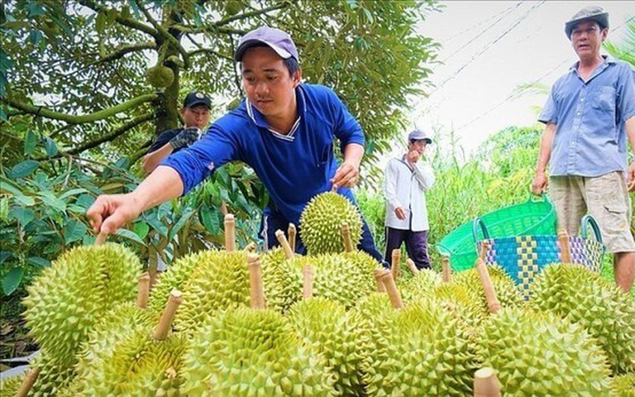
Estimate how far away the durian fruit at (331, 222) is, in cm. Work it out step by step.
Endpoints: (331, 191), (331, 253)
Physical size ~ 14.7 cm
Size in pixels = 253 - 191 = 62 px
Focal length ~ 490 px
Distance from the camera = focal length * physical size / size in pixels = 490 * 14.7 / 62 = 116.2 cm
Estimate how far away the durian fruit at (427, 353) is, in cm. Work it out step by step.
Endpoints: (365, 350), (476, 350)
Physical size ~ 12.8 cm
Size in pixels = 476 - 365 = 111 px
Distance from the camera = focal length * physical size / size in pixels = 490 * 12.8 / 111 = 56.5 cm
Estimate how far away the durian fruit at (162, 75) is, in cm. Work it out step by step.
Endpoints: (147, 76), (175, 76)
Physical size ~ 18.1 cm
Size in pixels = 175 - 147 = 28 px
Distance from the camera = focal length * physical size / size in pixels = 490 * 18.1 / 28 = 316.8 cm
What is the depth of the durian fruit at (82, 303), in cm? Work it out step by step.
Endpoints: (125, 246), (33, 339)
Physical size ~ 20.3 cm
Size in pixels = sqrt((125 - 33)**2 + (339 - 246)**2) = 131 px
Distance from the camera = focal length * physical size / size in pixels = 490 * 20.3 / 131 = 75.9 cm
